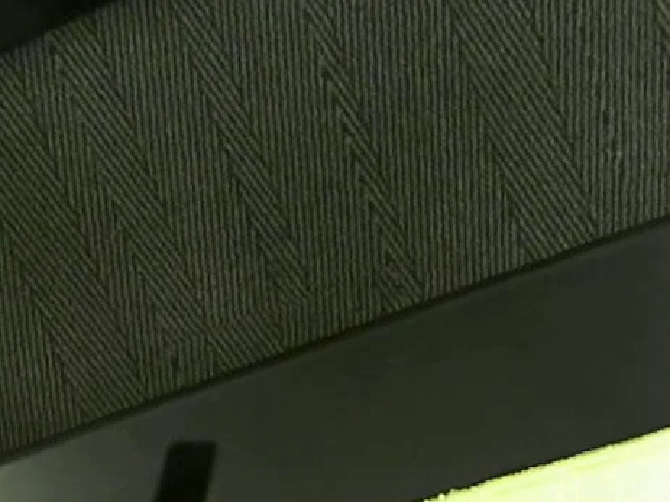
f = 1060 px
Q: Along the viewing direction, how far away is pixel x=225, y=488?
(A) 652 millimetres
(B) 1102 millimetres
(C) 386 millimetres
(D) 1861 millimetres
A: (C) 386 millimetres
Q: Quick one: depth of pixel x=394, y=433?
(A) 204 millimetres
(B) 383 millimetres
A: (B) 383 millimetres
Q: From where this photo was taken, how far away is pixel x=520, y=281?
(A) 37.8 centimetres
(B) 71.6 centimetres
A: (A) 37.8 centimetres
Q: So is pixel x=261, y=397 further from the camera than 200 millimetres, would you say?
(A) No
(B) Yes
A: (B) Yes
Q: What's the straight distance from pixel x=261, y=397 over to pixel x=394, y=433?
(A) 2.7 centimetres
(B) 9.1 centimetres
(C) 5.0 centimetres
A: (C) 5.0 centimetres
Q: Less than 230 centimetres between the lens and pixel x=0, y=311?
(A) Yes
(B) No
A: (A) Yes
